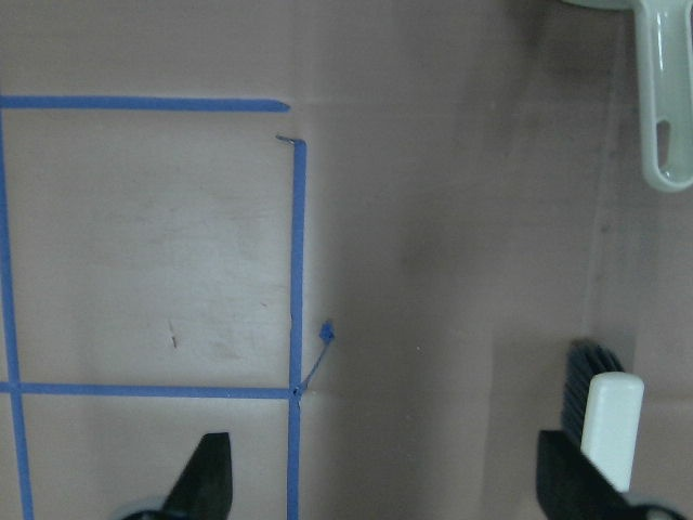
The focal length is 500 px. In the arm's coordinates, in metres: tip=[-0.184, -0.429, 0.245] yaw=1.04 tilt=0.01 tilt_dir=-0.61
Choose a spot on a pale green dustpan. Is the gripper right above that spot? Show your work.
Pale green dustpan: at (663, 21)
Going straight down, the gripper lands at: (366, 294)
Offset right in the picture ≈ 0.187 m
Offset up in the picture ≈ 0.185 m
Picture right, in the arm's axes = (cos(yaw), sin(yaw)) = (cos(1.04), sin(1.04)) = (0.506, 0.862)
Picture up, in the arm's axes = (-sin(yaw), cos(yaw)) = (-0.862, 0.506)
Move = offset right × picture right + offset up × picture up = 0.187 × (0.506, 0.862) + 0.185 × (-0.862, 0.506) = (-0.065, 0.255) m
Goal = tip + move = (-0.184, -0.429) + (-0.065, 0.255) = (-0.249, -0.174) m
Distance to move = √((-0.065)² + 0.255²) = 0.263 m
Lined up (within 0.02 m)? 0.263 ≥ 0.02, so no
